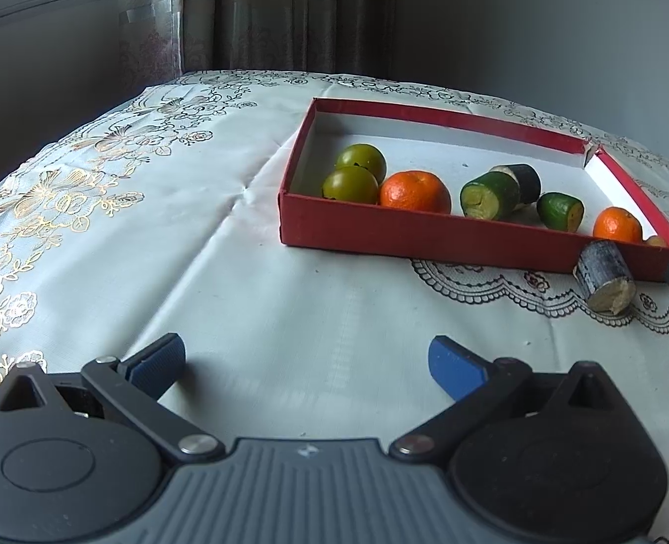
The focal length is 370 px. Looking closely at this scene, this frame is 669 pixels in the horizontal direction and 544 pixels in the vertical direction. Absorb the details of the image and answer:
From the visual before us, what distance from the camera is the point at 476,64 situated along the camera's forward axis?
101.2 cm

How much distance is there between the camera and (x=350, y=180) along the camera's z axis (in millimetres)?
208

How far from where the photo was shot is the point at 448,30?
99.4cm

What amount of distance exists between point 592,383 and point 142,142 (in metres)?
0.381

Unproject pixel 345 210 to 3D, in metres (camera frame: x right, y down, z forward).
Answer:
(0.006, -0.031, 0.186)

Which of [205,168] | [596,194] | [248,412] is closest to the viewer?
[248,412]

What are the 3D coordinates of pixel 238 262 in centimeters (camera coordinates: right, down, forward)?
(-5.2, -0.5, 19.7)

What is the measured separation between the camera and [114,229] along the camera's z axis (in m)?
0.209

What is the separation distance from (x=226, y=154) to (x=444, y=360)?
0.253 metres

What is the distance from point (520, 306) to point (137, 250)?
8.73 inches

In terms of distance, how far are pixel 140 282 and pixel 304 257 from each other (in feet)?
0.301

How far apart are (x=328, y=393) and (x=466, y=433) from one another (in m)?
0.081

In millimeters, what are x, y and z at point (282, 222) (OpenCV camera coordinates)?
(-28, -27, 196)

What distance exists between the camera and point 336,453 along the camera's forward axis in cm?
6.3

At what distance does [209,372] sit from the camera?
0.470 ft

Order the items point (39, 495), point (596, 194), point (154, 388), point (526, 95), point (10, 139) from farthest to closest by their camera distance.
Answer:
point (526, 95) → point (10, 139) → point (596, 194) → point (154, 388) → point (39, 495)

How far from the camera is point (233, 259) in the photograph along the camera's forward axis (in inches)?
7.80

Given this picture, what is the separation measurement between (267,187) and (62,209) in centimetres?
16.2

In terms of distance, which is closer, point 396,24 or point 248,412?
point 248,412

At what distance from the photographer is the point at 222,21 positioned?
580mm

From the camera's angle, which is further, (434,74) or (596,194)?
(434,74)

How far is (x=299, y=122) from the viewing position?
0.362 meters

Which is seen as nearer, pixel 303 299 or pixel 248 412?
pixel 248 412
